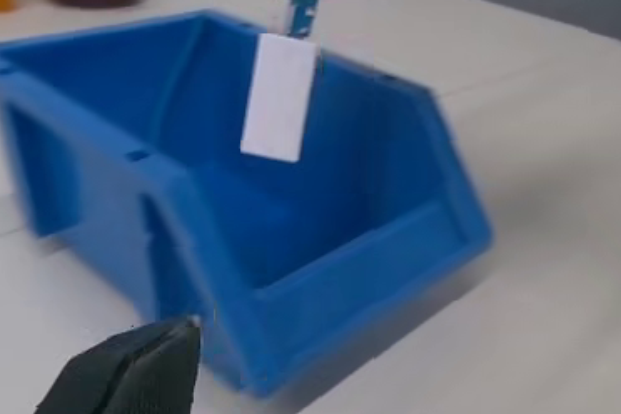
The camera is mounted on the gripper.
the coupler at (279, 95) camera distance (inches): 7.5
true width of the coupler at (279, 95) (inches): 0.7
